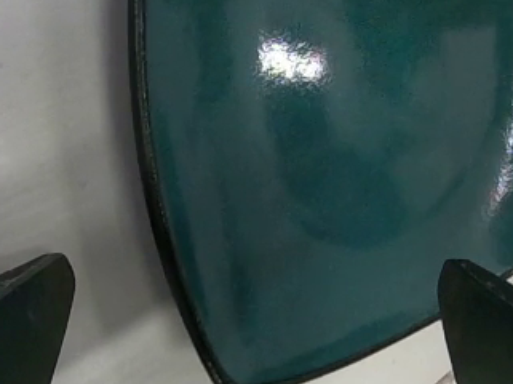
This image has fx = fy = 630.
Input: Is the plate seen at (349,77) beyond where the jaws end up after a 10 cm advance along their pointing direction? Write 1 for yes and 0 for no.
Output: 0
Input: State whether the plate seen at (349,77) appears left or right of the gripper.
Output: right
